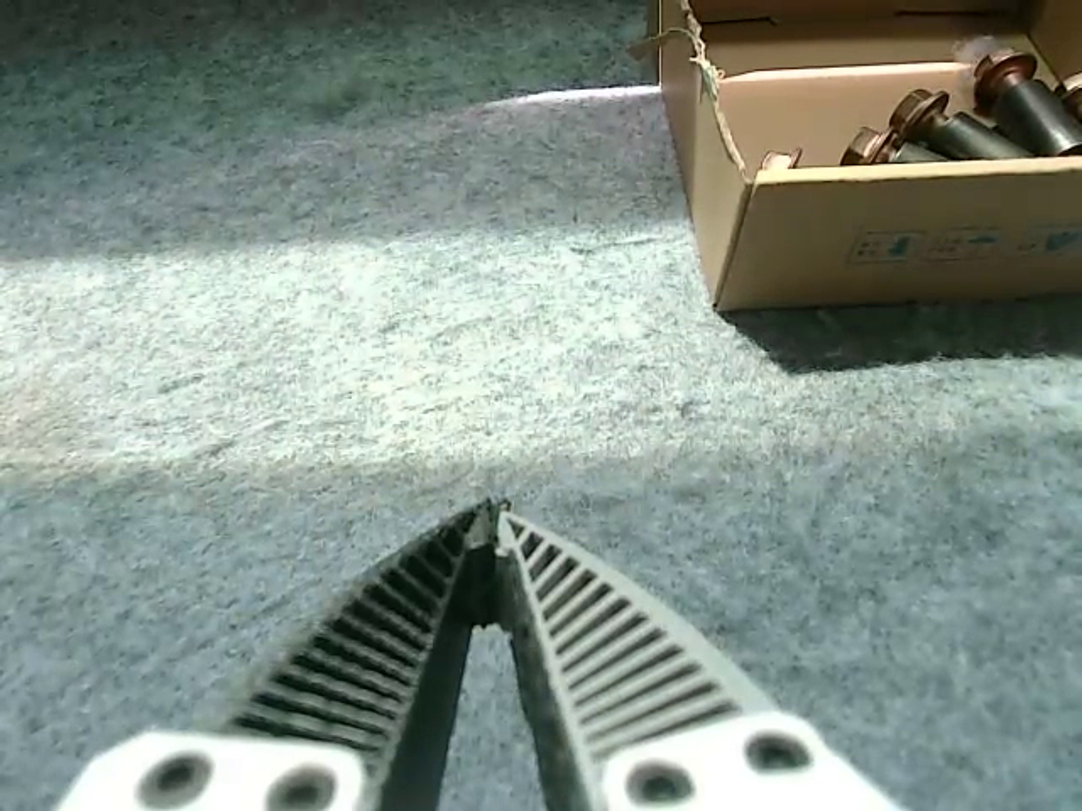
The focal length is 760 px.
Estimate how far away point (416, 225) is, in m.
0.25
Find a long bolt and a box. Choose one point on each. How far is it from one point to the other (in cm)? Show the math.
Long bolt: at (959, 136), depth ~ 24.5 cm
Box: at (761, 75), depth ~ 28.5 cm
Gap in the image plane ~ 6.3 cm
Depth gap = 28.5 - 24.5 = 4.0 cm
Distance = sqrt(gap in the image plane**2 + depth gap**2) = sqrt(6.3**2 + 4.0**2) = 7.5 cm
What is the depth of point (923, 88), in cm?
28.0
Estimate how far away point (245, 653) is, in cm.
17.7
